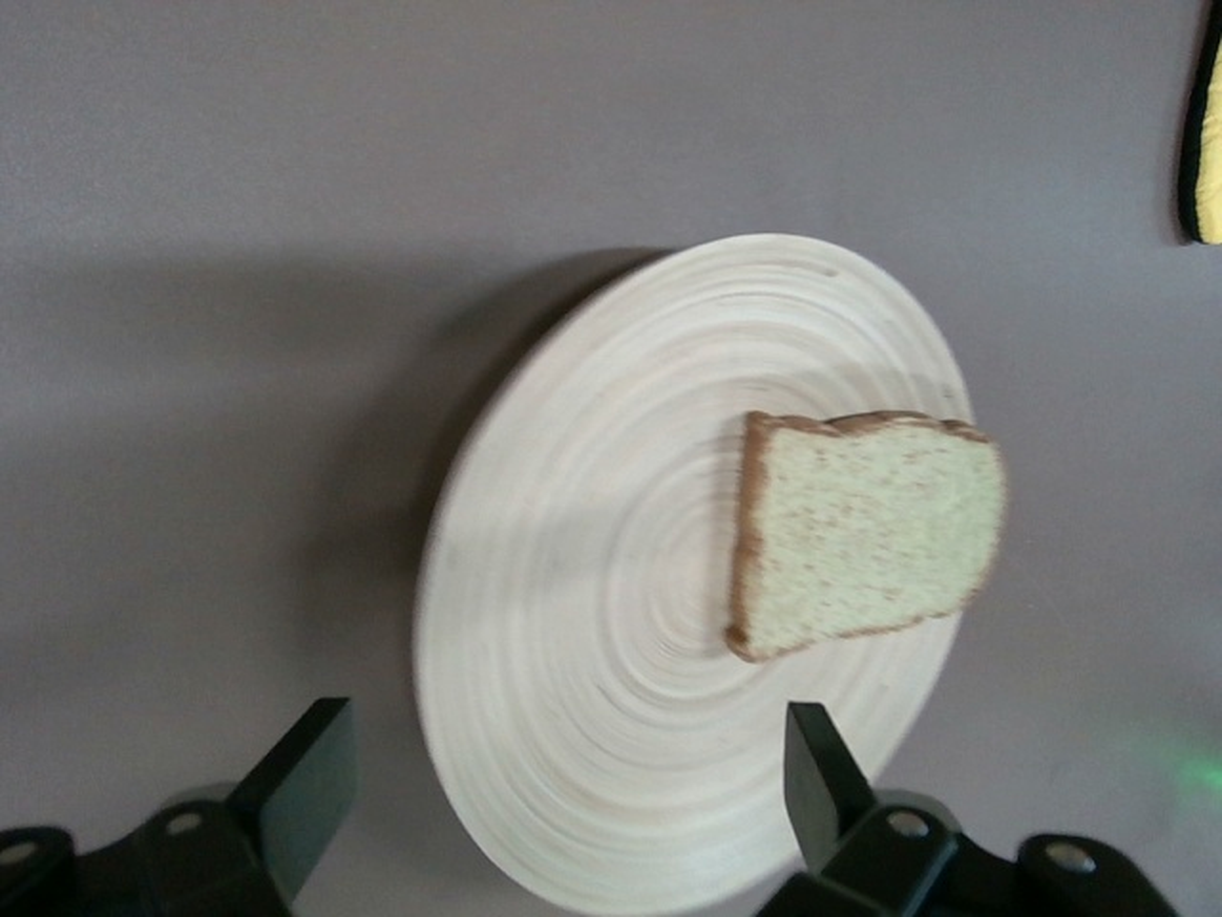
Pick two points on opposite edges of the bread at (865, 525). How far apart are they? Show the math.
True span ~ 11.0 cm
Edge pixels: (865, 415), (865, 633)
Span in pixels = 633 - 415 = 218 px
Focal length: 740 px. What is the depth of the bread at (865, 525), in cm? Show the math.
Distance from the camera = focal length * true span / span in pixels = 740 * 11.0 / 218 = 37.3 cm
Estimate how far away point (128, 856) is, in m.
0.101
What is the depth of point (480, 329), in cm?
28.0
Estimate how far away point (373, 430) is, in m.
0.267
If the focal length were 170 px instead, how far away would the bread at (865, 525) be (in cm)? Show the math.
Distance from the camera = focal length * true span / span in pixels = 170 * 11.0 / 218 = 8.6 cm
